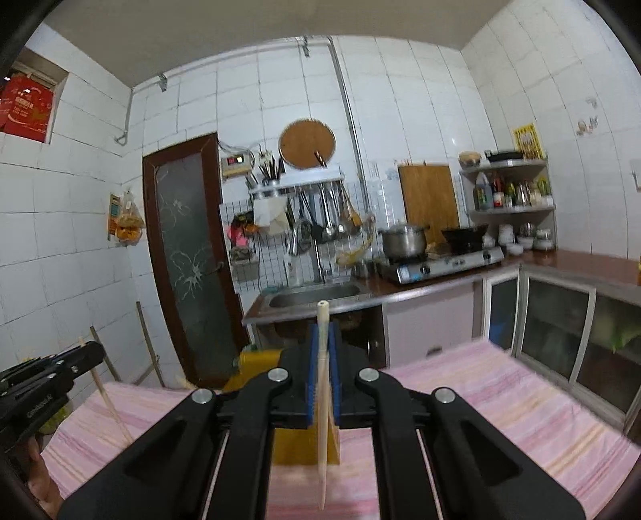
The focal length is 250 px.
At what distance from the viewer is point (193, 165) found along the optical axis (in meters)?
1.47

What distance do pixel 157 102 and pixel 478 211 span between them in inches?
104.57

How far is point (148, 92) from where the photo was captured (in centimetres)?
131.7

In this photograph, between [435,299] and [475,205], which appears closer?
[435,299]

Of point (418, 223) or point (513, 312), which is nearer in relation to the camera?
point (513, 312)

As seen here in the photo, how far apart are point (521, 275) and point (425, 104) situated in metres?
1.43

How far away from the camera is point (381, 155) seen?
1541 millimetres

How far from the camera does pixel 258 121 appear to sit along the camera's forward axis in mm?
1453

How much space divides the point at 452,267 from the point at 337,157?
3.256ft

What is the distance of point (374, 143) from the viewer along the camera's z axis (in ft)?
5.01

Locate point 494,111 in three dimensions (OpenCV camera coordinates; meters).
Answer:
(1.512, -1.318, 1.441)

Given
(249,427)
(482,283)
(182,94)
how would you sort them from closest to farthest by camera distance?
(249,427), (482,283), (182,94)

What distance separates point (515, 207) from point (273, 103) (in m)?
1.82

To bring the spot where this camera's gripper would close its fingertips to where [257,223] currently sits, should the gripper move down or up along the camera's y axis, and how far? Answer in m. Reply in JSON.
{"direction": "up", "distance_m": 0.259}

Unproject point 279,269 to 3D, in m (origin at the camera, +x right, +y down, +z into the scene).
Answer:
(-0.269, 0.041, 1.568)

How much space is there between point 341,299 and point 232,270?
82.3cm

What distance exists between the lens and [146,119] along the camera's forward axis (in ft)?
4.47

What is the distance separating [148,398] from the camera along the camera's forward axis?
42.4 centimetres

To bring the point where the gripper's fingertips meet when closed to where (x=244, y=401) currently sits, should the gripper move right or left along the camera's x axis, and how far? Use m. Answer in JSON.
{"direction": "left", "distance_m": 0.023}

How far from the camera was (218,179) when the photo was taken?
1482mm

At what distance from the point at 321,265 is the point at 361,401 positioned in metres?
1.43

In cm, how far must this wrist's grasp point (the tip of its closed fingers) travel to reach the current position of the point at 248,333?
165.4

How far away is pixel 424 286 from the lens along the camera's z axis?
1.06m

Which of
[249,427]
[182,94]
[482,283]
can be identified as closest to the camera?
[249,427]

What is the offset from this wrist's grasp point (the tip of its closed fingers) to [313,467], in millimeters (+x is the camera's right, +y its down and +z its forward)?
(-12, 258, 135)

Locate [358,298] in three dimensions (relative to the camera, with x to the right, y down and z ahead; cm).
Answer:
(16.3, 15.8, 107.7)

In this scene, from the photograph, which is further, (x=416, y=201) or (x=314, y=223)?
(x=416, y=201)
